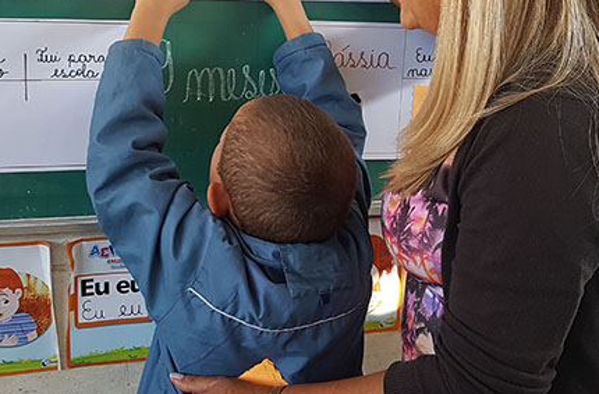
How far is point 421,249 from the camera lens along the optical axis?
3.63 feet

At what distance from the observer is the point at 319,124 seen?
3.62ft

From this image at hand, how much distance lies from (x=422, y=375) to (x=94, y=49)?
770mm

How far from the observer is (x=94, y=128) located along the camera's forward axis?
1.14 metres

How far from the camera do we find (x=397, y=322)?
5.89 ft

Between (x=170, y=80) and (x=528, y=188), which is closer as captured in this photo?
(x=528, y=188)

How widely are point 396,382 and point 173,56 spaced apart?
0.71 m

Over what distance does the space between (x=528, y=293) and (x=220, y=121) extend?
760mm

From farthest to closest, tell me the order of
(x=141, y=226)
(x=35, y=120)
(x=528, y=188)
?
1. (x=35, y=120)
2. (x=141, y=226)
3. (x=528, y=188)

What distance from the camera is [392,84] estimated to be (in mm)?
1599

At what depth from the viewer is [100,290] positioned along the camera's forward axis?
155 cm

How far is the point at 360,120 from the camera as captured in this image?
55.4 inches

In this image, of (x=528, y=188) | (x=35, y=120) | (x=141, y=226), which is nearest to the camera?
(x=528, y=188)

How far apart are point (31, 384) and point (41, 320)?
0.13m

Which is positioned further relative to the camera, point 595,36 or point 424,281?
point 424,281

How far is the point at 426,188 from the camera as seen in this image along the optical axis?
1078mm

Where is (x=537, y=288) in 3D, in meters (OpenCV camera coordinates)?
(0.25, 0.09, 0.89)

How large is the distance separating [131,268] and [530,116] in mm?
569

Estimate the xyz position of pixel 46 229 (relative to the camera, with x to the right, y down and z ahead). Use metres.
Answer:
(-0.45, 0.06, 1.44)

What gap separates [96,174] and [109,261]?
0.45 metres

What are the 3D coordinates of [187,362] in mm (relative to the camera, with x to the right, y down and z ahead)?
(-156, 230, 1151)

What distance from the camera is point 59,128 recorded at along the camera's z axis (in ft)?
4.57
